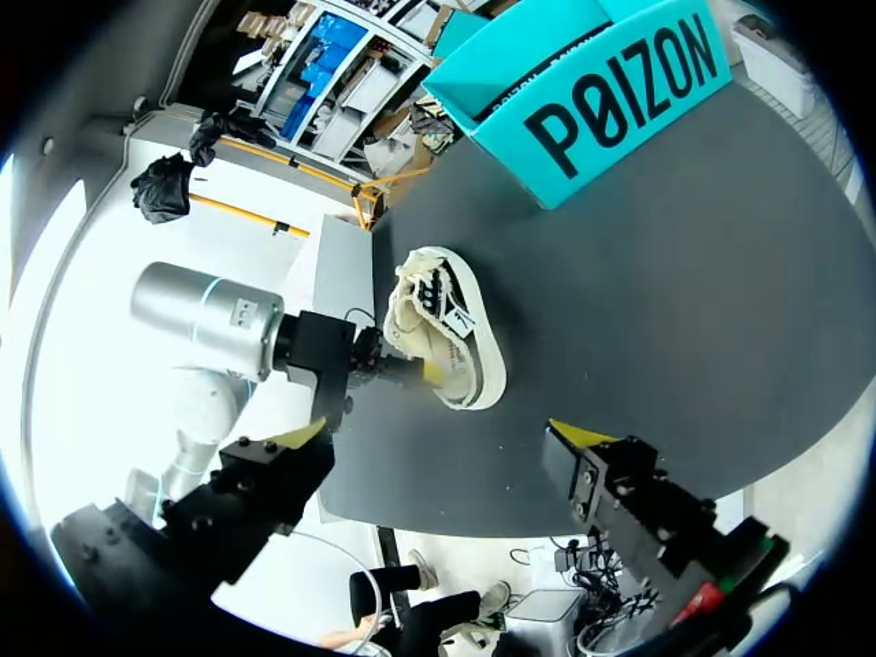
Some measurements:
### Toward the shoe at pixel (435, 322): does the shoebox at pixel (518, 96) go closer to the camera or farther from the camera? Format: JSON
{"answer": "farther"}

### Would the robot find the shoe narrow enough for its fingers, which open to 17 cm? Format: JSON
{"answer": true}

